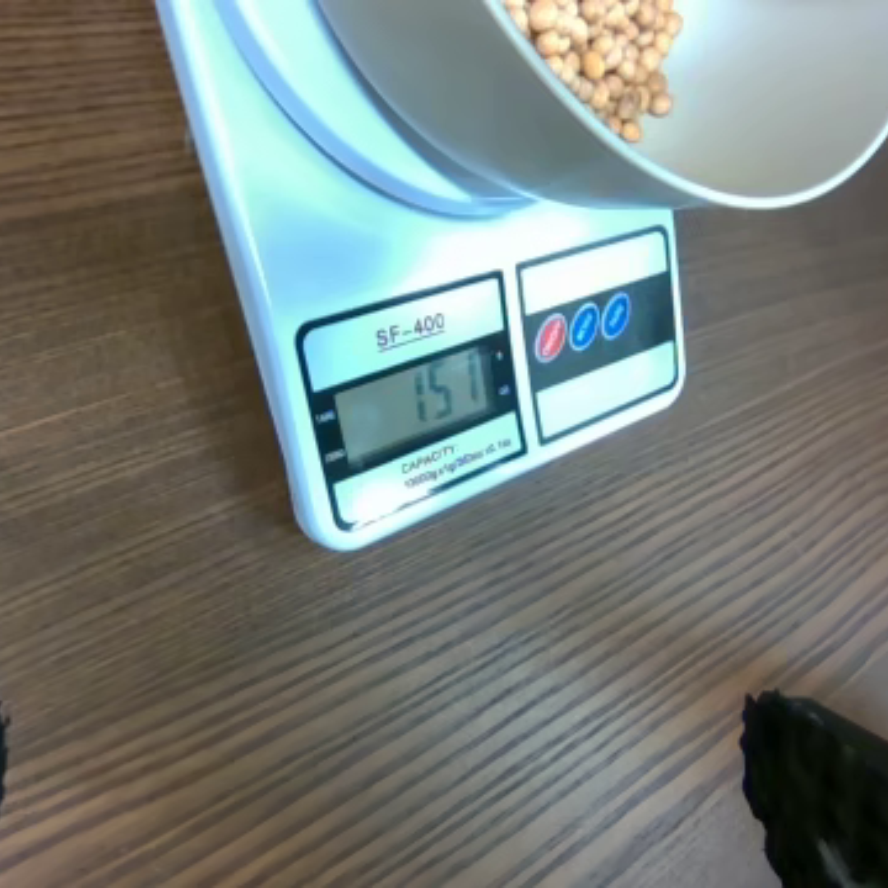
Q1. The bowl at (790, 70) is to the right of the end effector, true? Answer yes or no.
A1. Yes

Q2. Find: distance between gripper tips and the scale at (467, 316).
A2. 5.6 inches

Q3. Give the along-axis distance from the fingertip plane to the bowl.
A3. 6.1 inches

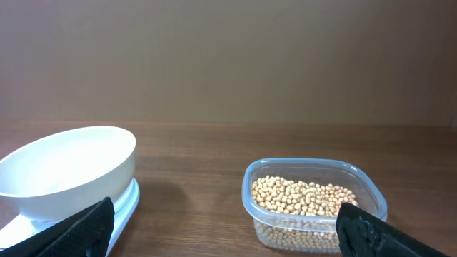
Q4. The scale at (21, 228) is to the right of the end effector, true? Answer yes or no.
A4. No

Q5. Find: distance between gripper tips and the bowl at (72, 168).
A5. 14.3 inches

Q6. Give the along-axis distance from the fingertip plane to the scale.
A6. 5.6 inches

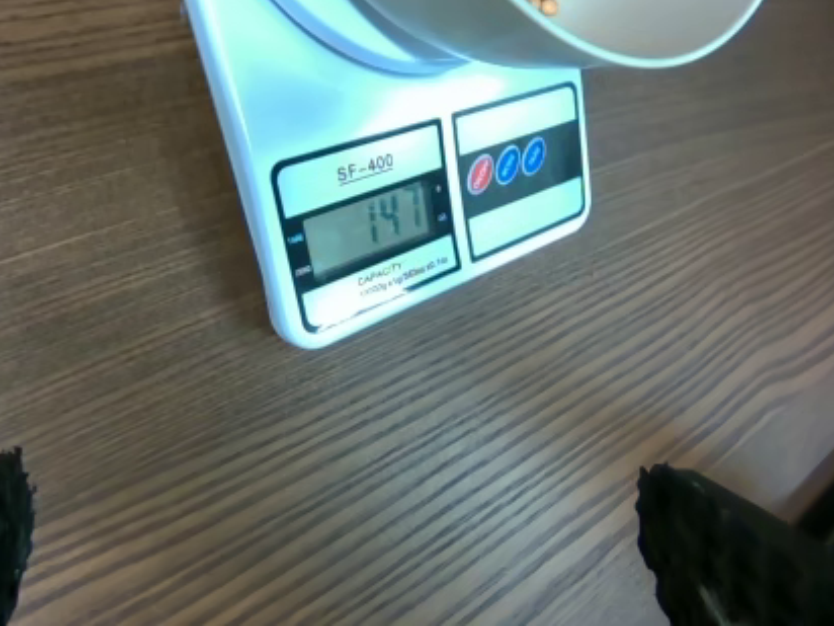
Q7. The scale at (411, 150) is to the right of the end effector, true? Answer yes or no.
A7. Yes

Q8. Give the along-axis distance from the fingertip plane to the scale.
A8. 5.6 inches

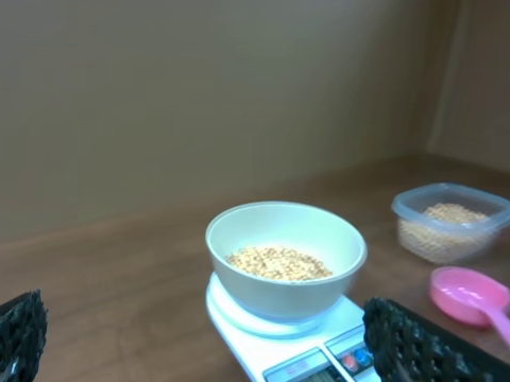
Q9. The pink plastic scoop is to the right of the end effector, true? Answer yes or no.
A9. Yes

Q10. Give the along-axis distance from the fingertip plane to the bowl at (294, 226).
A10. 12.2 inches

